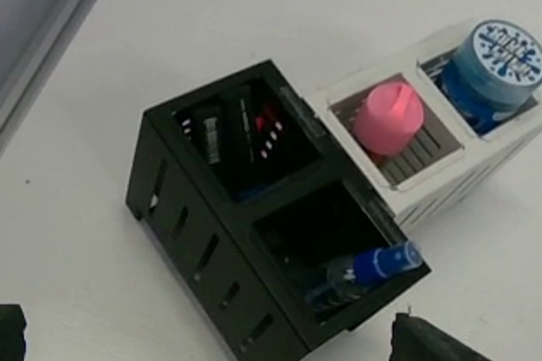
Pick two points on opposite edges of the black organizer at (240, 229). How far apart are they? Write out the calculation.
Real span ~ 18.4 cm
Edges: (179, 96), (339, 331)
Span in the image = sqrt((339 - 179)**2 + (331 - 96)**2) = 284 px
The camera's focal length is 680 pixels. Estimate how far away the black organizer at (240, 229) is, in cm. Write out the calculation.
Distance = focal length * real span / span in the image = 680 * 18.4 / 284 = 44.1 cm
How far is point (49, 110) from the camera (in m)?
0.570
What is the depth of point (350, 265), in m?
0.441
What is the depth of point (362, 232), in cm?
45.7
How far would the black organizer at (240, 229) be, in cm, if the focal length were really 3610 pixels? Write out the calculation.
Distance = focal length * real span / span in the image = 3610 * 18.4 / 284 = 233.9 cm
